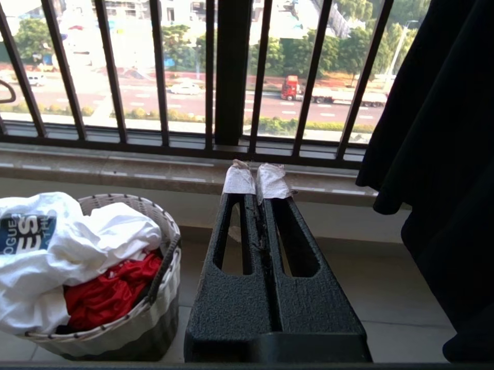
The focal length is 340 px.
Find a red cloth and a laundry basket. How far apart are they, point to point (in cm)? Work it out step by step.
Red cloth: pixel (102, 298), depth: about 59.0 cm
Laundry basket: pixel (131, 339), depth: about 64.3 cm
Difference across the image: about 10.4 cm
Depth difference = 64.3 - 59.0 = 5.3 cm
Total distance = sqrt(difference across the image^2 + depth difference^2) = sqrt(10.4^2 + 5.3^2) = 11.7 cm
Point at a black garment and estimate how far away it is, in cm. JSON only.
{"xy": [458, 161], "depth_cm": 39.2}
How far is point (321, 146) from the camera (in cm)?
99.0
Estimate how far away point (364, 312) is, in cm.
95.6
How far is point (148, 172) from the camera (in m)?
0.970
